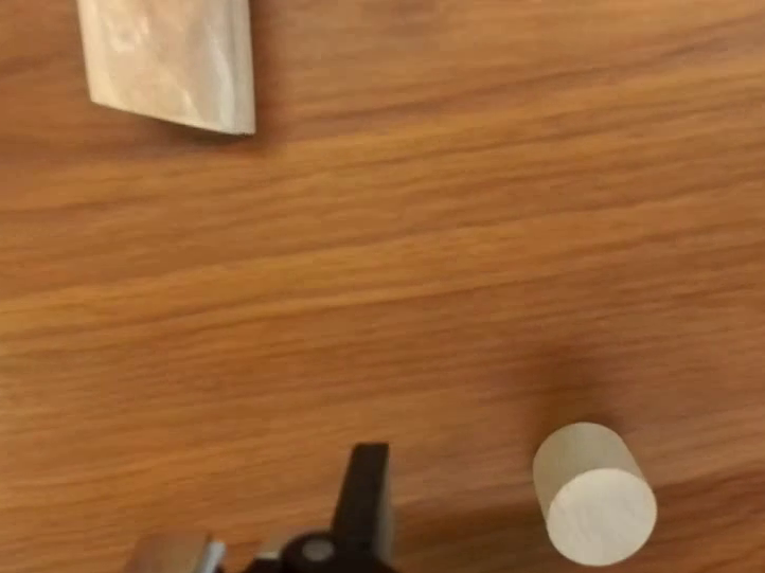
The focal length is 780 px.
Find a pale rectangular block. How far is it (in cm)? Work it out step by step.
Location: (164, 46)
Edge pixels: (86, 66), (251, 66)
Apparent size = 251 - 86 = 165 px
True size ≈ 3.5 cm
Distance from the camera = focal length × true size / apparent size = 780 × 3.5 / 165 = 16.5 cm
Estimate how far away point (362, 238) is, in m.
0.211
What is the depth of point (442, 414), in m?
0.229
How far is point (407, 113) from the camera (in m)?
0.200
